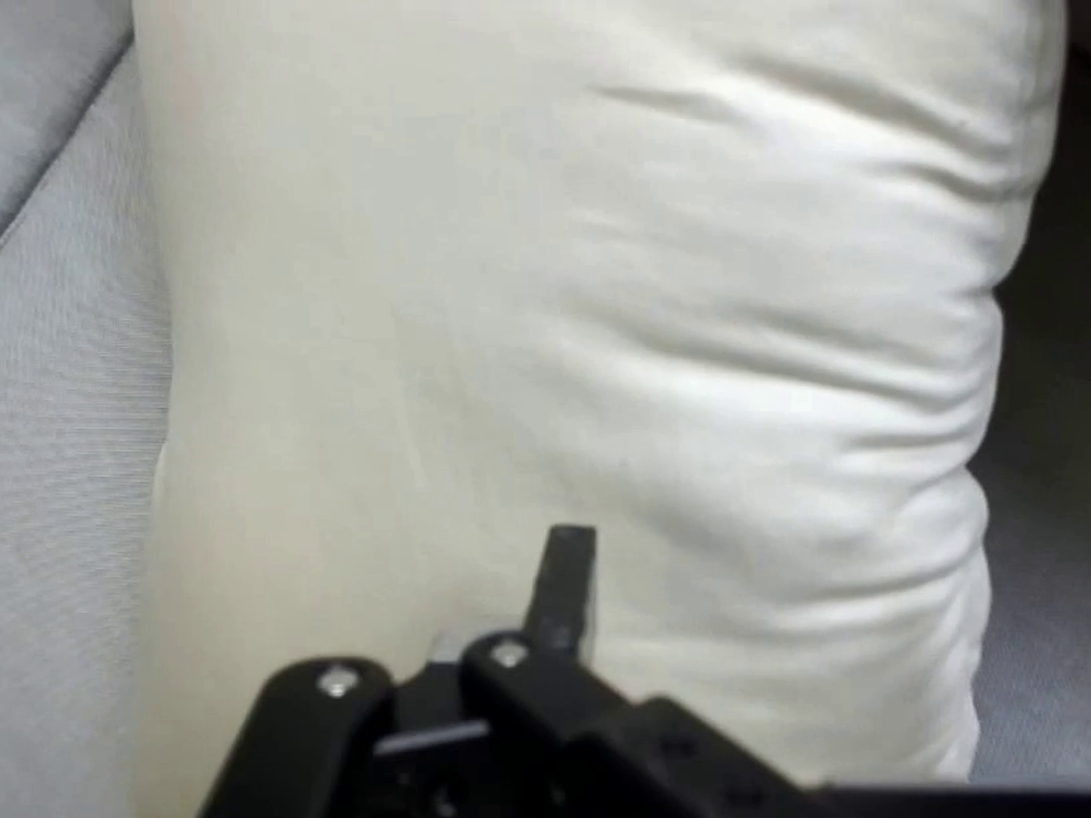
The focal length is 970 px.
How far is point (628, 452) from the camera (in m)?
0.196
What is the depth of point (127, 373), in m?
0.402
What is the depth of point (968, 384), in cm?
19.6
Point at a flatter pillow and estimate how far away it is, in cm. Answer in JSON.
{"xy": [592, 242], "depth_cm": 19.2}
